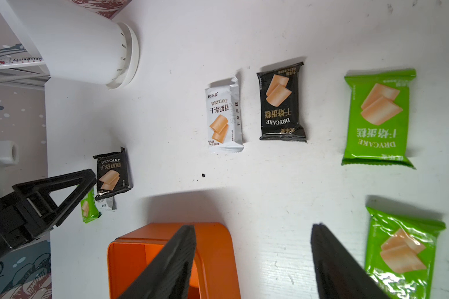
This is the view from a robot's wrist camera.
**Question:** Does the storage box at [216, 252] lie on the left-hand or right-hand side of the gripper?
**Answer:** Left

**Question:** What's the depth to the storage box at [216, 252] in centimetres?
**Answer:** 22.3cm

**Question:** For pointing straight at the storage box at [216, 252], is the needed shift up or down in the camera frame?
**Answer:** Down

